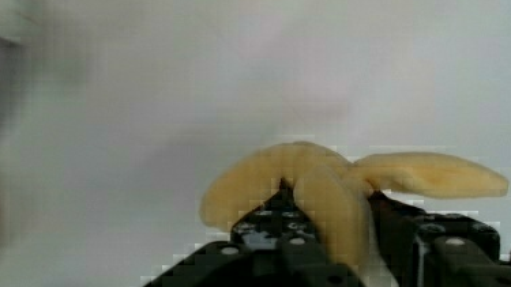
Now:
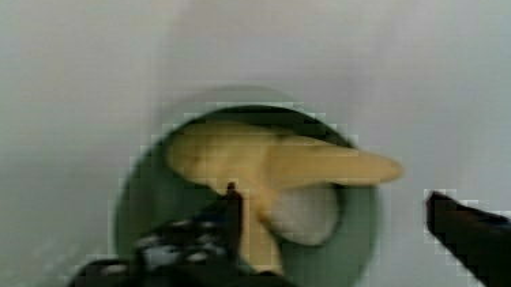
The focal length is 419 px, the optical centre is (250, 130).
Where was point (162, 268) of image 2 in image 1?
on the gripper
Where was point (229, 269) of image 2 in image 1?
on the gripper
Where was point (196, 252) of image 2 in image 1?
on the gripper
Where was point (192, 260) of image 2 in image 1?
on the gripper
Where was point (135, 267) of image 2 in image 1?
on the gripper
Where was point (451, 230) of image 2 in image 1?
on the gripper
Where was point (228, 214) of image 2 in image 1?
on the gripper
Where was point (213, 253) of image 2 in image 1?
on the gripper
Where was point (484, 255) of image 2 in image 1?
on the gripper
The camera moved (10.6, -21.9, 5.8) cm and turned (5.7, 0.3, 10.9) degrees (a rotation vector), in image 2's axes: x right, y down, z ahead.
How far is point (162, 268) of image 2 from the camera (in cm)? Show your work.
Match in image 1: it moves with the camera, so can't triangulate
Estimated depth: about 10.4 cm
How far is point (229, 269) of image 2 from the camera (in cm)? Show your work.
Match in image 1: it moves with the camera, so can't triangulate
Estimated depth: about 9.8 cm
